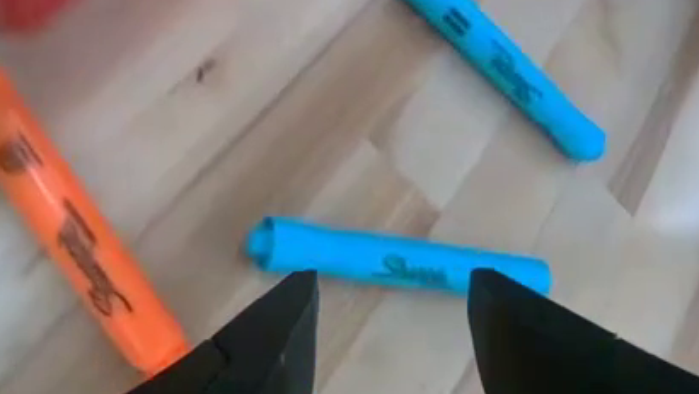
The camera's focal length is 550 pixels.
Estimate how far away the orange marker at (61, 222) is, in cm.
14.0
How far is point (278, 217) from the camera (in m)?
0.193
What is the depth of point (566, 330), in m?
0.077
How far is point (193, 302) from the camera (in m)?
0.174
